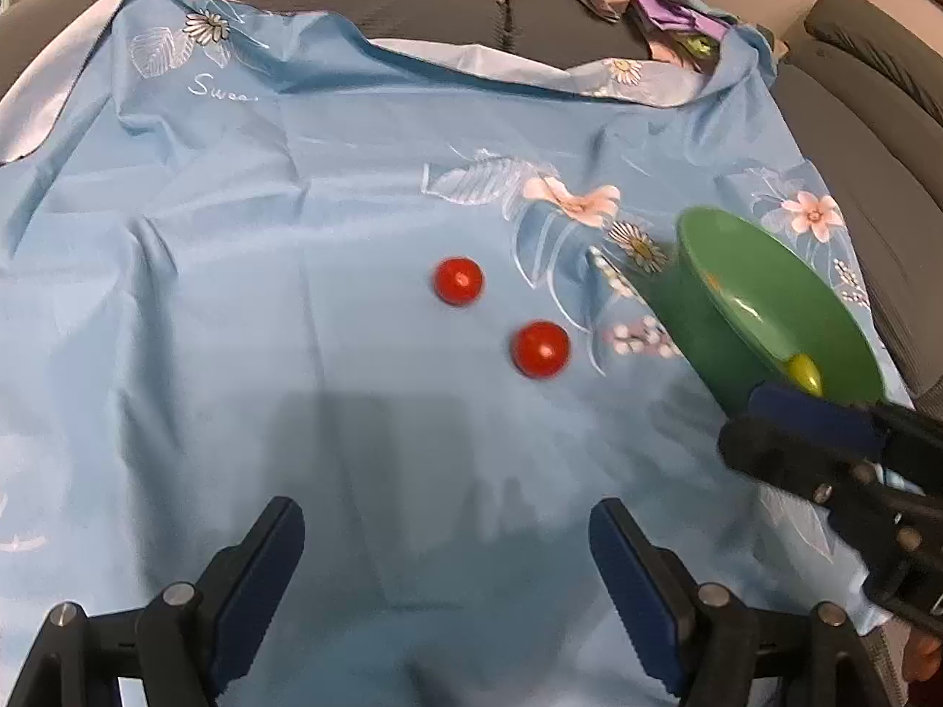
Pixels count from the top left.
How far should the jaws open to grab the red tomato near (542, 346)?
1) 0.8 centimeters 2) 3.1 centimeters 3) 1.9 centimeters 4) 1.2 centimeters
2
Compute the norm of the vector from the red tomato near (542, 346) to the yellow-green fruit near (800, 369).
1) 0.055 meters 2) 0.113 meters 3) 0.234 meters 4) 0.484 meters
3
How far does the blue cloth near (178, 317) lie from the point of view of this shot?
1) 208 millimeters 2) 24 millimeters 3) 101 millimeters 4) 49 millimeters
1
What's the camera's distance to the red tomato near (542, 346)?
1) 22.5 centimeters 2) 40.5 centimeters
1
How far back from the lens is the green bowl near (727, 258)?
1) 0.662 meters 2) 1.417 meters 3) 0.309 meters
3
